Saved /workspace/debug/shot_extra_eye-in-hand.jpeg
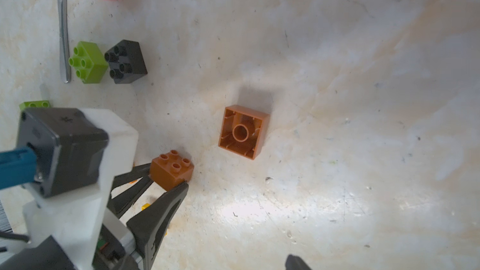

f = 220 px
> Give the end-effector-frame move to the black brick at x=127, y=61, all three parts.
left 8.3 cm; up 5.7 cm; forward 15.3 cm
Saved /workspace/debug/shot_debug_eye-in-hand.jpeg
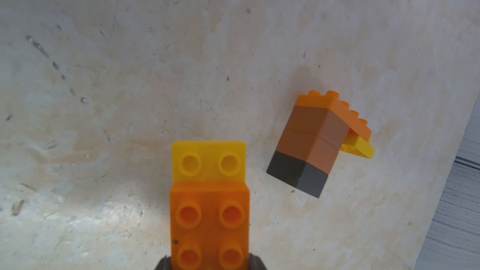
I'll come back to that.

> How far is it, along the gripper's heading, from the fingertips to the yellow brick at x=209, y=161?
0.7 cm
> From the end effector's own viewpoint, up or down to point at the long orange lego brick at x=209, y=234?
up
